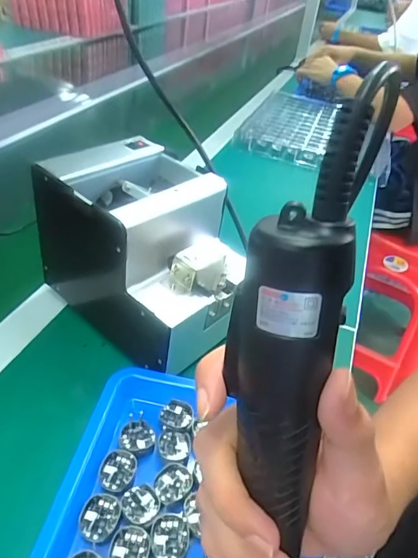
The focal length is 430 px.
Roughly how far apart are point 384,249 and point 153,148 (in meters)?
0.889

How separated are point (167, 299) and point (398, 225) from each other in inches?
36.10

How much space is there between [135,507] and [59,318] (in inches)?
8.19

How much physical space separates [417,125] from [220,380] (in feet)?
3.157

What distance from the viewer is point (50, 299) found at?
0.453m

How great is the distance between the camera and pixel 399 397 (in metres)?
0.314

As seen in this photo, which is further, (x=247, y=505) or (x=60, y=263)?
(x=60, y=263)

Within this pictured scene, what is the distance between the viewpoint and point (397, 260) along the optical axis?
115.8 cm

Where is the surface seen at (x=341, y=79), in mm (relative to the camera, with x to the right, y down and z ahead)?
(339, -510, 1109)

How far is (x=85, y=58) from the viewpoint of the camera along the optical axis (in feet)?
5.517

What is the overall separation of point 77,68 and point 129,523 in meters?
1.806

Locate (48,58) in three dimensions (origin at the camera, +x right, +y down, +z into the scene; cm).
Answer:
(-62.0, -84.9, 167.2)

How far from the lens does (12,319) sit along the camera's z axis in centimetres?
42.8

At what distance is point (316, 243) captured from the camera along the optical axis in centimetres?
13.9

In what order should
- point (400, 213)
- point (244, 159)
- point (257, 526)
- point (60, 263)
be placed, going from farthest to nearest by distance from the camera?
point (400, 213) > point (244, 159) > point (60, 263) > point (257, 526)

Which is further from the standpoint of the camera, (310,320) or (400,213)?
(400,213)

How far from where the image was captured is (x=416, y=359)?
1.291 meters

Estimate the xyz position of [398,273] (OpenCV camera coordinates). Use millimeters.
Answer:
(514, -14, 1173)

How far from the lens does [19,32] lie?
171.7 cm

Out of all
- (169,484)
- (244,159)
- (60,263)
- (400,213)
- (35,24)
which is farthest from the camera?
(35,24)

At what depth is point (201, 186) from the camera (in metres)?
0.393

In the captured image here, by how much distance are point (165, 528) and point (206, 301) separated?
0.569 ft
